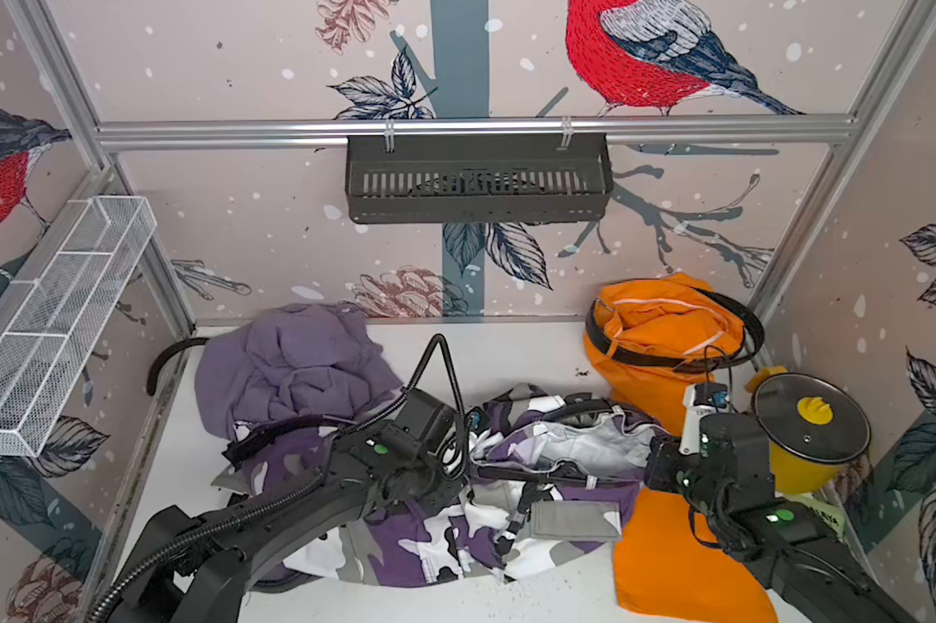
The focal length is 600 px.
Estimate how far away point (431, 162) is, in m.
0.958
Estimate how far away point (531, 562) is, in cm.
84.4
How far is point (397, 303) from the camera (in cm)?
125.3
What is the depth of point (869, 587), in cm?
51.3
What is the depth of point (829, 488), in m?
1.034
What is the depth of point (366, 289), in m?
1.228
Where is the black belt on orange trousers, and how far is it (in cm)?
(727, 359), 112.8 cm
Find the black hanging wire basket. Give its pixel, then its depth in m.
(390, 179), 0.958 m
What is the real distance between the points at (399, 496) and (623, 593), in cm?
42.3
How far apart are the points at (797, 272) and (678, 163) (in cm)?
34.2
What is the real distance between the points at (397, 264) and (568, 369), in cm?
39.6
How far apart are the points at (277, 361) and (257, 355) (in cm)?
5.4
